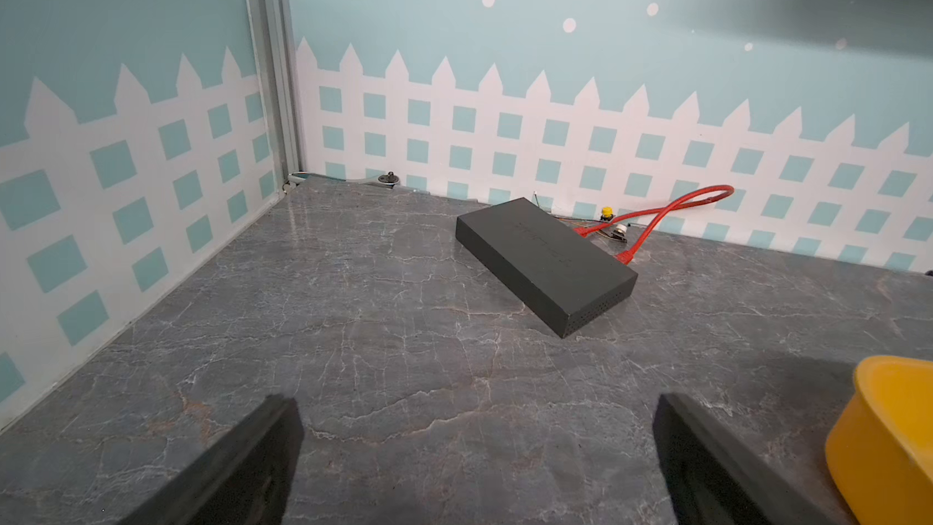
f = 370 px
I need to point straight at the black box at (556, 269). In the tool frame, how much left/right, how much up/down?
Move 78 mm right and 111 mm down.
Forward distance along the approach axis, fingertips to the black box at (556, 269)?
Around 215 mm to go.
